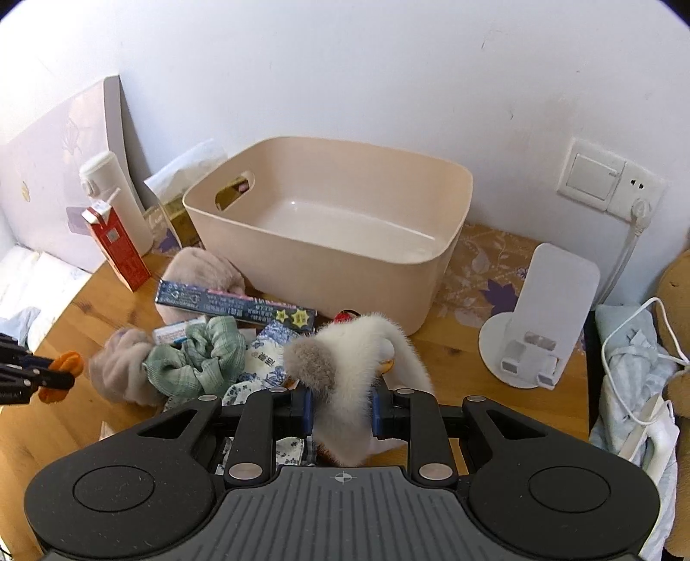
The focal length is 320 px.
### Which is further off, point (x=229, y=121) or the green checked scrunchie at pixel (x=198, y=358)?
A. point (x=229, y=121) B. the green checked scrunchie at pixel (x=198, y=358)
A

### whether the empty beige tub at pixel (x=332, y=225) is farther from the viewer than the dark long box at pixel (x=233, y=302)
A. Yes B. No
A

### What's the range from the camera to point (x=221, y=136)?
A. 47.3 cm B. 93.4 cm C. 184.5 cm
A

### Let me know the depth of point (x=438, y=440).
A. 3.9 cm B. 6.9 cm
B

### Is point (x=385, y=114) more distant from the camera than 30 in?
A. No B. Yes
A

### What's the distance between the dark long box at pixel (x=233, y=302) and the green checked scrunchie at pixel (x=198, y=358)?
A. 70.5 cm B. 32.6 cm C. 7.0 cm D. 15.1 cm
C

